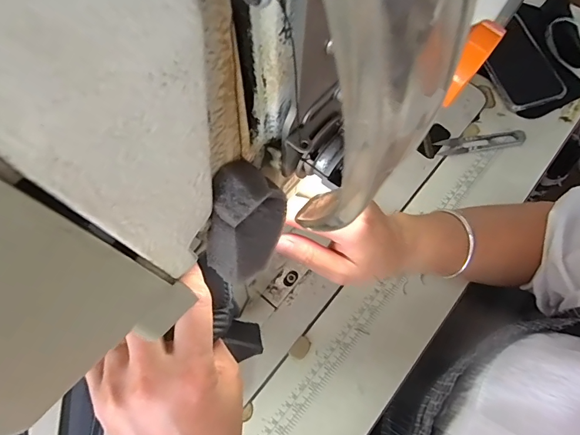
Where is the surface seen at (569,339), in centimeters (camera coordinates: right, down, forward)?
(20.2, 8.8, 27.0)

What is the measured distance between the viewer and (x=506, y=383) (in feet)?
0.876

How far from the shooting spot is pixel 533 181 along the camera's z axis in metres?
0.468

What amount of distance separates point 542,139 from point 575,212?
0.619ft

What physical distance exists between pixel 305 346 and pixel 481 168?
0.309 meters

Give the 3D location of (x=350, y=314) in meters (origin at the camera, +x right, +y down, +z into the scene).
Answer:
(0.068, 0.106, 0.428)

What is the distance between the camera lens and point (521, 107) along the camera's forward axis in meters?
0.505

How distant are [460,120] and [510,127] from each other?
6.5 cm

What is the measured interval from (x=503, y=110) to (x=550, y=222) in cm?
22.8

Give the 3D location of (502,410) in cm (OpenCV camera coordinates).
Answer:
(14.9, 13.4, 26.4)

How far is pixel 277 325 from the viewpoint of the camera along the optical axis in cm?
42.2

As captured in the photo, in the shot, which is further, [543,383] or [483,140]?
[483,140]

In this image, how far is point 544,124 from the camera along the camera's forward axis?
1.645 ft

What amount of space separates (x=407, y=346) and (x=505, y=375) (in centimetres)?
14.7

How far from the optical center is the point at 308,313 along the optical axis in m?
0.428

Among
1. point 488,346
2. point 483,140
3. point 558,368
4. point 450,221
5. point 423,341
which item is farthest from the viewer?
point 483,140

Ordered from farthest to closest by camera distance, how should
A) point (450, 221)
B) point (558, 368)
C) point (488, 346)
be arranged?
point (450, 221), point (488, 346), point (558, 368)

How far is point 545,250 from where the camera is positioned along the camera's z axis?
1.165 feet

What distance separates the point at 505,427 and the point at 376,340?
16.7 centimetres

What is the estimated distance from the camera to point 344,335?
421mm

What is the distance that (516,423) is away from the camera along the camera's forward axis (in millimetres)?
255

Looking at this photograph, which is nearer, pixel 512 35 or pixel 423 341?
pixel 423 341
